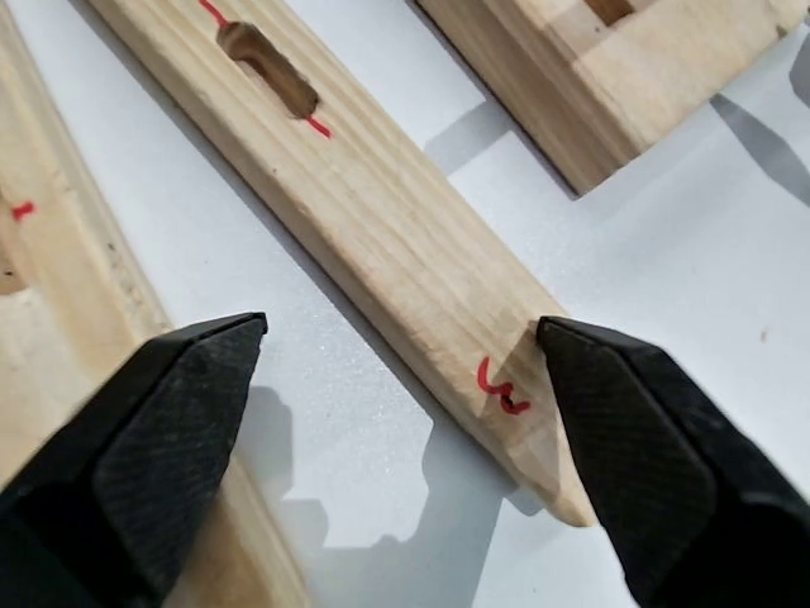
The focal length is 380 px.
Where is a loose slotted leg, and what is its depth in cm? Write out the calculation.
Location: (368, 215)
Endpoints: (329, 273), (441, 175)
Apparent span = sqrt((441 - 329)^2 + (273 - 175)^2) = 149 px
Real span ≈ 4.4 cm
Depth = focal length * real span / apparent span = 380 * 4.4 / 149 = 11.2 cm
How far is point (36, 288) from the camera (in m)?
0.087
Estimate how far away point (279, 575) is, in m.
0.089
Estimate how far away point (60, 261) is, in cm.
9.1
